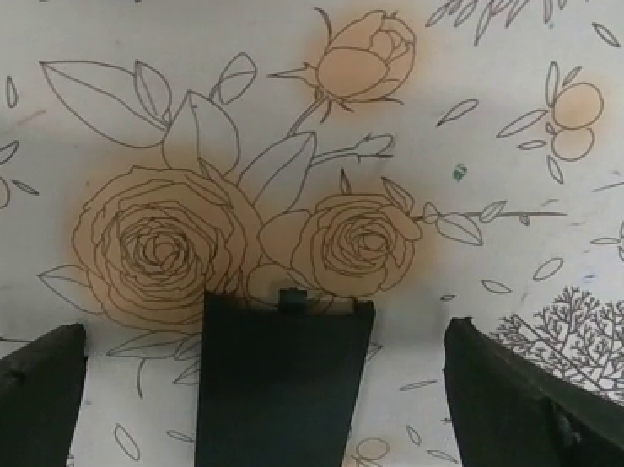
- Report the depth value at the spot at x=199, y=454.
[A] 27.6 cm
[B] 16.7 cm
[C] 45.6 cm
- B
- Which has the lower depth value, the spot at x=284, y=91 or the spot at x=548, y=388?
[A] the spot at x=548, y=388
[B] the spot at x=284, y=91
- A
- Estimate depth: the spot at x=102, y=211.
[A] 8.3 cm
[B] 13.5 cm
- B
- How far does the spot at x=474, y=381 lie from the point of view of this shot?
[A] 25.5 cm
[B] 13.1 cm
- B
- Please tell me the depth of the spot at x=489, y=194 as seen from the camera.
[A] 55.8 cm
[B] 28.3 cm
[C] 14.3 cm
- C
- distance the spot at x=474, y=381 and the spot at x=102, y=211
[A] 4.6 cm
[B] 8.3 cm
[C] 2.5 cm
[D] 1.4 cm
- B
